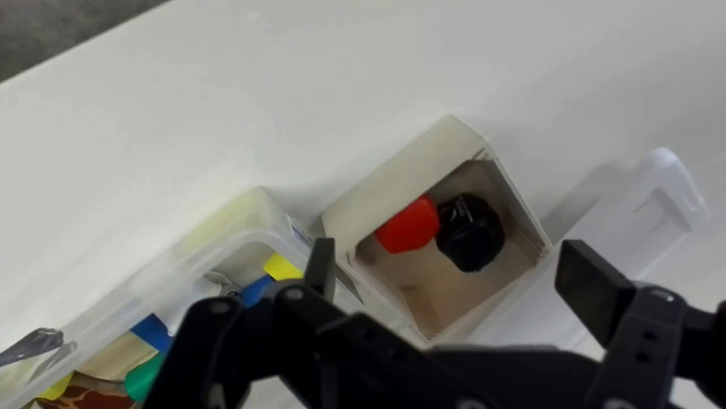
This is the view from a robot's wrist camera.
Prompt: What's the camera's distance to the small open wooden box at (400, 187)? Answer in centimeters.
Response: 30.4 centimeters

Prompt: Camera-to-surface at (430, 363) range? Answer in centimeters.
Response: 8.1 centimeters

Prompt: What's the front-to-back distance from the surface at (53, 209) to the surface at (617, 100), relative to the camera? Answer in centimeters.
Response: 6.1 centimeters

